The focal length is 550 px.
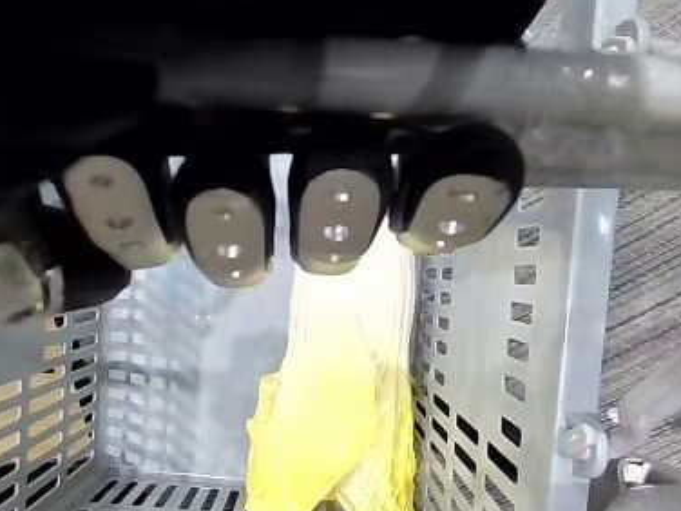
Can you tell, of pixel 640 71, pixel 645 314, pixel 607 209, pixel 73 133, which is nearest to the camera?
pixel 73 133

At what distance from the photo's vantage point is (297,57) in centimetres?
7.1

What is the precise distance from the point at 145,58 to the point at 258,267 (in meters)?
0.040

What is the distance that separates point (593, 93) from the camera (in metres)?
0.082

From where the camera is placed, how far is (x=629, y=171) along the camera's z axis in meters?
0.093

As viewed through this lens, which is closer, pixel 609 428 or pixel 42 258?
pixel 42 258

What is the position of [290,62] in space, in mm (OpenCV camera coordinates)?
(-7, -24, 71)

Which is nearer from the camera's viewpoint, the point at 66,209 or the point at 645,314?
the point at 66,209

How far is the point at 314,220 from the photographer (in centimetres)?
8.5

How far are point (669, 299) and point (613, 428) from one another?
1.664 ft

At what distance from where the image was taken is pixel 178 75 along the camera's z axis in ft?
0.218

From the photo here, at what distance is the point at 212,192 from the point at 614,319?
1.973 ft

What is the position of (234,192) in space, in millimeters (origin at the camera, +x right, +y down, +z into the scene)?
(-15, -9, 76)

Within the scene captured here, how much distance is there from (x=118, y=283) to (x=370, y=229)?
48mm

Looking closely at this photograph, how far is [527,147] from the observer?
0.086 meters

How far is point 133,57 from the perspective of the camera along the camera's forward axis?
59 millimetres

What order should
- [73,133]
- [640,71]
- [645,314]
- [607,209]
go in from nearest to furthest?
[73,133] < [640,71] < [607,209] < [645,314]

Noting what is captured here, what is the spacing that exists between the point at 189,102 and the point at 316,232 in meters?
0.028

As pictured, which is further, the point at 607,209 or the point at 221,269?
the point at 607,209

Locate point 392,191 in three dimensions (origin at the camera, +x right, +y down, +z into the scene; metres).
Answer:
(0.007, -0.009, 0.082)

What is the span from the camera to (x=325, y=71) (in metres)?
0.073

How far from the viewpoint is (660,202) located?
585 mm
